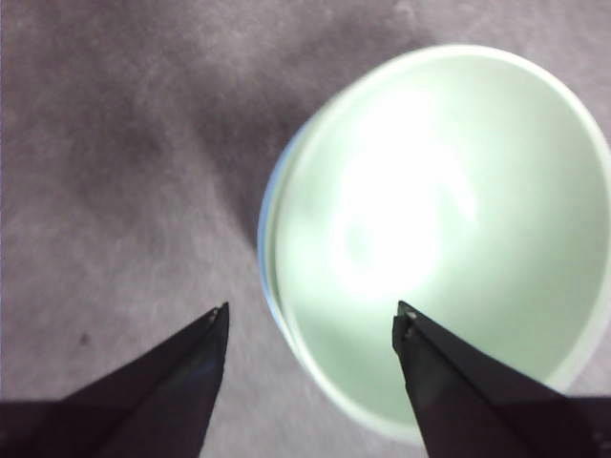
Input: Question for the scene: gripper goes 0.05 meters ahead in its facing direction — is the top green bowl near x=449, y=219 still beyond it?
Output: yes
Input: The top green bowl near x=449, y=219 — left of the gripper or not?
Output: no
